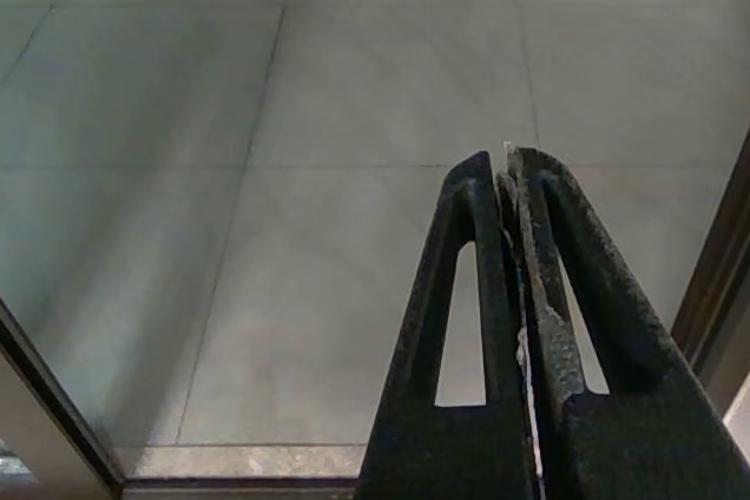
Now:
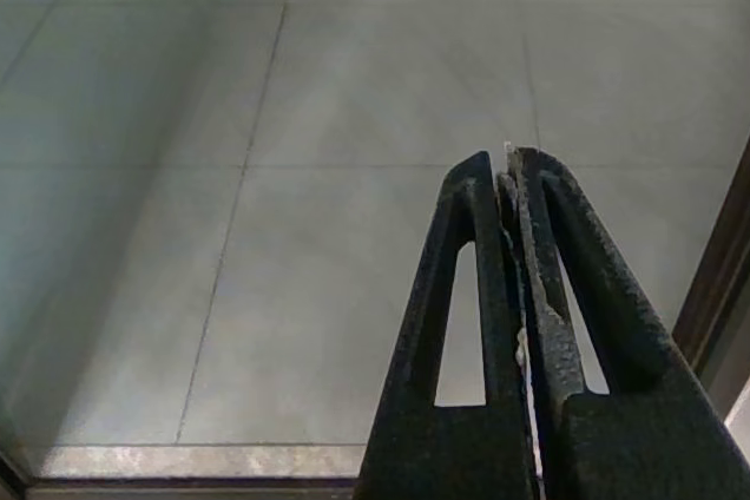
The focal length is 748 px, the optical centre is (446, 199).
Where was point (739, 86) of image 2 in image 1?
[739, 86]
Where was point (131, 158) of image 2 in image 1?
[130, 159]
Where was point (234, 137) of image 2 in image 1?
[233, 138]
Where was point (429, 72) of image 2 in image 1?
[428, 72]
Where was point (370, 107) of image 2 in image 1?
[370, 108]
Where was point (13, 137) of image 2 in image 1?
[13, 138]
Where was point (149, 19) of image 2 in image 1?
[148, 20]
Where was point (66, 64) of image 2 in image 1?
[66, 65]
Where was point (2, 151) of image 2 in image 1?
[2, 152]
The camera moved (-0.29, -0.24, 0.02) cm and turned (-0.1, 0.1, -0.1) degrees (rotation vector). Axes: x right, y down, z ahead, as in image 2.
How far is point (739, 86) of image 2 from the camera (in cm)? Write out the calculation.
In image 1: (739, 86)
Lens distortion: small
Without the rotation = (739, 86) rotated by (0.1, -0.1, 0.1) degrees = (738, 85)
Shift in x = 738 - 739 = -1 px, too small to triangulate
Depth ≈ 152.9 cm
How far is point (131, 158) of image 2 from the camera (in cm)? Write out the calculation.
In image 1: (130, 159)
Lens distortion: small
Without the rotation = (130, 159) rotated by (0.1, -0.1, 0.1) degrees = (129, 157)
Shift in x = 129 - 131 = -2 px, too small to triangulate
Depth ≈ 142.1 cm
